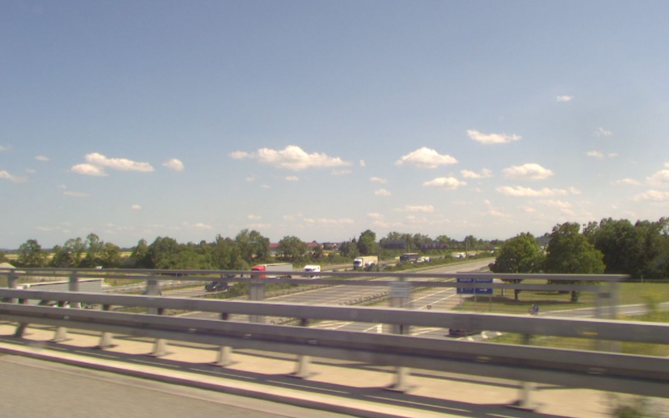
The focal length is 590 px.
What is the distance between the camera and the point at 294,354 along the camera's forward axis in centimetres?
656

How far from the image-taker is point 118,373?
7.65m

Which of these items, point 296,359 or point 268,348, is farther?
point 296,359

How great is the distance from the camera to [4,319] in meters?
10.5

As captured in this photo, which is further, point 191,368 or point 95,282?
point 95,282

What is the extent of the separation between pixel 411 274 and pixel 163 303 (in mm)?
3588

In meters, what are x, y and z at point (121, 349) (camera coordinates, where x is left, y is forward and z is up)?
(3.27, 8.97, -2.07)

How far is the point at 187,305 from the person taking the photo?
8.04 metres

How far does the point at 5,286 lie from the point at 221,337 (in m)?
8.55

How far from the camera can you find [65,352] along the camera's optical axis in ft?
29.1

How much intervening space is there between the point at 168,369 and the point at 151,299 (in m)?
1.37

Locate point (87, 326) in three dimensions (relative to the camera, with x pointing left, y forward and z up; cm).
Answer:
(380, 902, -173)

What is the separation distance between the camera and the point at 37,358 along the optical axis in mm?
8817

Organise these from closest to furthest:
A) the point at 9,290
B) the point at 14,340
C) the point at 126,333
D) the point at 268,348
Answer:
the point at 268,348 → the point at 126,333 → the point at 14,340 → the point at 9,290

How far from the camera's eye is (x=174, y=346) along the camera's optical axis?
9.05 m

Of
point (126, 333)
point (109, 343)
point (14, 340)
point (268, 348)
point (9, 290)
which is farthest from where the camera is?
point (9, 290)

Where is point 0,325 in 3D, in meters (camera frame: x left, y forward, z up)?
(6.83, 11.98, -2.29)

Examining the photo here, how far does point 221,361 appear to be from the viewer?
301 inches

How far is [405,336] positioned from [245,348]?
221 cm

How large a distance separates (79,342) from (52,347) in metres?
0.49

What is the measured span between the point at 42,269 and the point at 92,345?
3.60 m

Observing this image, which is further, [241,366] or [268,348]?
[241,366]

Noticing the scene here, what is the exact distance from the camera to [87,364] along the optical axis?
812 cm
